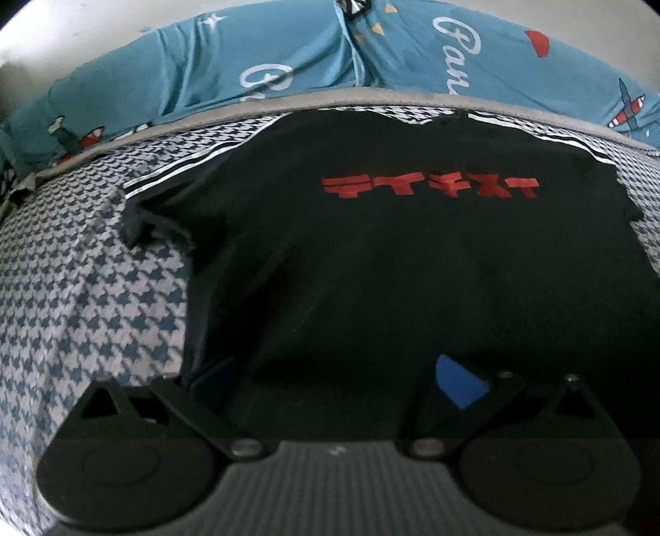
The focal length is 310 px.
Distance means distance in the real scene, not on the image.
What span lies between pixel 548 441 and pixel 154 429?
0.316 feet

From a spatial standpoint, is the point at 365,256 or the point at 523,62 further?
the point at 523,62

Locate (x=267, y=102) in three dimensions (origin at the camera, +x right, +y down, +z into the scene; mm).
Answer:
(-97, -251, 364)

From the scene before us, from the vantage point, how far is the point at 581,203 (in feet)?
0.782

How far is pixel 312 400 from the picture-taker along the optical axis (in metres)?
0.144

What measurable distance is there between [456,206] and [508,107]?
1.054ft

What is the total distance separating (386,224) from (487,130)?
0.225 metres

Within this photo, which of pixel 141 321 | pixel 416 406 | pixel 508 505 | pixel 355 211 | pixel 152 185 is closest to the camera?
pixel 508 505

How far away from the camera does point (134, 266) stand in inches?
8.35

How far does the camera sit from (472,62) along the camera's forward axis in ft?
1.161

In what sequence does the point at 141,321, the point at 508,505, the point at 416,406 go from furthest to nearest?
1. the point at 141,321
2. the point at 416,406
3. the point at 508,505

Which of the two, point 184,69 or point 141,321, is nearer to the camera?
point 141,321

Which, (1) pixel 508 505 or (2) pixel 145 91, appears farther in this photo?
(2) pixel 145 91

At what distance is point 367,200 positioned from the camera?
23.5 centimetres

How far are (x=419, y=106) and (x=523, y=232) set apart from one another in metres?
0.265

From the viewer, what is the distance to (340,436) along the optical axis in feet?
0.436

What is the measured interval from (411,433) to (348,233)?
13.7 cm

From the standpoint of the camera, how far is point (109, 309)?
0.187 m

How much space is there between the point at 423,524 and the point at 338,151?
28.2 cm

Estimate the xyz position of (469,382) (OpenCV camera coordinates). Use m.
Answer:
(0.048, 0.036, 0.102)

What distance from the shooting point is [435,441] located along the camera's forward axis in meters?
0.063

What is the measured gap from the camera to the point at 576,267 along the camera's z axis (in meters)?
0.192

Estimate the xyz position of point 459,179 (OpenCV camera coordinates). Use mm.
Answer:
(111, -95, 254)
